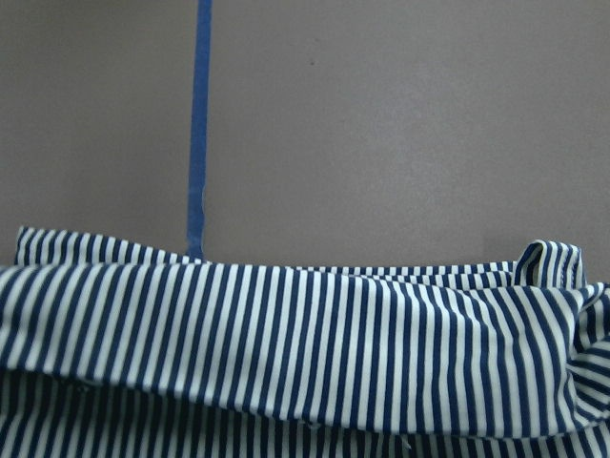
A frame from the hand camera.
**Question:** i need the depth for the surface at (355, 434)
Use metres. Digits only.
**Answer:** 0.197

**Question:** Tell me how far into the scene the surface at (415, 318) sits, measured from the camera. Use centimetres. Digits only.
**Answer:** 20.1

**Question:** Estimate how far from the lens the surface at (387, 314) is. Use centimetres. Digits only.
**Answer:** 20.3

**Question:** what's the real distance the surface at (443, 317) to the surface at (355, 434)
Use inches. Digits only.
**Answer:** 2.6

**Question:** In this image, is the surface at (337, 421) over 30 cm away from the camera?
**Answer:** no

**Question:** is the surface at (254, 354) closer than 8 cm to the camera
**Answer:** no

